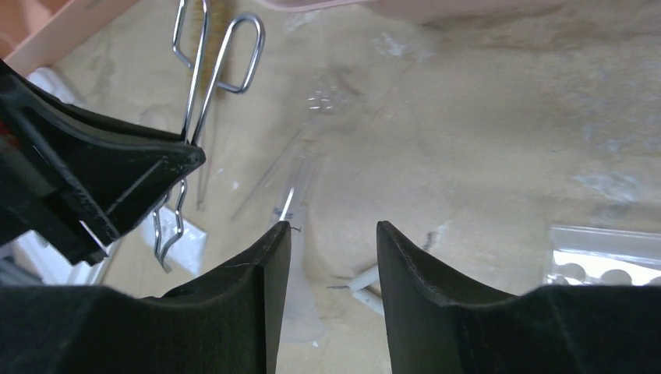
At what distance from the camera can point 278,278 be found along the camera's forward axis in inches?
4.62

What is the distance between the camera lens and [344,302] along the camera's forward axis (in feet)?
0.95

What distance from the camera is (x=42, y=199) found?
158 mm

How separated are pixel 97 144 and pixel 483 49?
0.22 m

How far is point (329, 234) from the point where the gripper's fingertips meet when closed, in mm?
133

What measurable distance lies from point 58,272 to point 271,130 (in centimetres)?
41.4

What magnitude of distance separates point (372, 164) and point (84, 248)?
18.5cm

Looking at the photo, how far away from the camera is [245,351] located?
7.6cm

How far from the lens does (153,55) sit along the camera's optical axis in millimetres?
330

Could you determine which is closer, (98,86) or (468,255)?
(468,255)

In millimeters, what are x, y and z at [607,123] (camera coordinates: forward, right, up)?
(187, 151, 39)

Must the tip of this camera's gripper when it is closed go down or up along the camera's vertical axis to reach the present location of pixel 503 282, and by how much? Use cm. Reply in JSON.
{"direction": "down", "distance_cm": 4.6}

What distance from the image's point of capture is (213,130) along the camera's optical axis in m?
0.32

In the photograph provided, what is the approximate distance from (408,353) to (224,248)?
28.6 cm

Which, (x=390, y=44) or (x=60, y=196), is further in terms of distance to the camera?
(x=390, y=44)

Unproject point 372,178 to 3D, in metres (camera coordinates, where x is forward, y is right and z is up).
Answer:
(0.255, 0.027, 0.011)

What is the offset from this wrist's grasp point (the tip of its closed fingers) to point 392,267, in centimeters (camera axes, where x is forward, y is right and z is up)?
(-4.2, 1.9, -0.9)

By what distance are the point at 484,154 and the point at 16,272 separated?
0.75 metres

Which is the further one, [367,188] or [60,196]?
[367,188]

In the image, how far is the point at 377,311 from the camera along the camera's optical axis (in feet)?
0.88

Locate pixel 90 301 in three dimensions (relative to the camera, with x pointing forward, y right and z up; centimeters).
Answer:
(3.4, -2.5, -1.1)

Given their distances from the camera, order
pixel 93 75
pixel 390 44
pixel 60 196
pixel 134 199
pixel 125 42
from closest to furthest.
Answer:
pixel 60 196
pixel 134 199
pixel 390 44
pixel 125 42
pixel 93 75

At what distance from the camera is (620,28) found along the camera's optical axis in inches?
6.95

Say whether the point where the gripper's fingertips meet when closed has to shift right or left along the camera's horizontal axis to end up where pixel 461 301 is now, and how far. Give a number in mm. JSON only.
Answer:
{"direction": "right", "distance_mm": 24}

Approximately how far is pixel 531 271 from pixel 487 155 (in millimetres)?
81

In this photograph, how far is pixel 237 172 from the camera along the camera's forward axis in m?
0.31

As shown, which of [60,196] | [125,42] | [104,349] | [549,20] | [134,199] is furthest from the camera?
[125,42]
